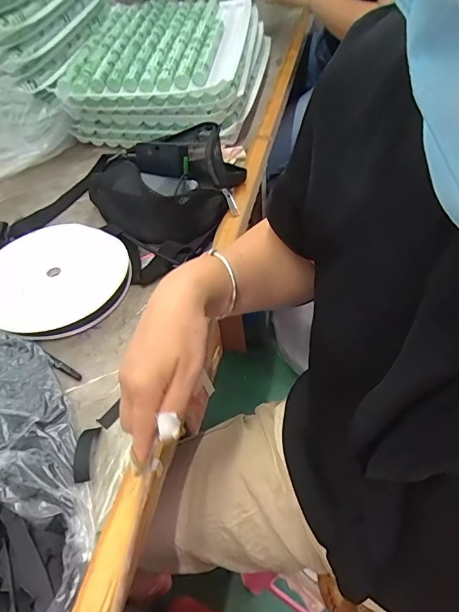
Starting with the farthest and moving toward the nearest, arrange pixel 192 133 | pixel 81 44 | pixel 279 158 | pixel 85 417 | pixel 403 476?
pixel 279 158
pixel 81 44
pixel 192 133
pixel 85 417
pixel 403 476

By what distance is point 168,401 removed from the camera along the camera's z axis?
0.313m

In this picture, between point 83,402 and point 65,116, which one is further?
point 65,116

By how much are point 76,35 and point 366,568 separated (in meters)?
1.038

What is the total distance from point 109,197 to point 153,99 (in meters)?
0.221

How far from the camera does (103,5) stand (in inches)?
38.25

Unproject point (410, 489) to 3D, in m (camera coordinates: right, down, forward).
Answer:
(0.112, 0.114, 0.253)

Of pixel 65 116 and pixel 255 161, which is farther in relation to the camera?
pixel 65 116

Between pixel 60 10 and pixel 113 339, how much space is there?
2.362 ft

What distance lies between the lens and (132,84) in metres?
0.717

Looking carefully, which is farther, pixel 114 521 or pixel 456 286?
pixel 114 521

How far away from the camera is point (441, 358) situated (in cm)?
21.8

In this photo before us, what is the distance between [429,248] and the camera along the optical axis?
0.213 metres

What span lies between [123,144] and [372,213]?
2.204ft

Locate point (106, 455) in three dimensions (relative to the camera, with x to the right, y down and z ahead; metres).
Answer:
(-0.124, 0.150, 0.414)

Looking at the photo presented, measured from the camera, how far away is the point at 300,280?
0.413 meters

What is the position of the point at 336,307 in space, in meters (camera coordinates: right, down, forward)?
(0.075, 0.001, 0.286)

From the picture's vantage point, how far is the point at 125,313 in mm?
528

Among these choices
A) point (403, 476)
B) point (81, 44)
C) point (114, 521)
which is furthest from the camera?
point (81, 44)

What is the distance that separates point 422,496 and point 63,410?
0.349m

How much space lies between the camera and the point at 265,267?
15.38 inches

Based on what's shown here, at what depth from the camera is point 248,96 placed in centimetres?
79.8

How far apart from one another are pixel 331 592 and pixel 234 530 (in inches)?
6.10
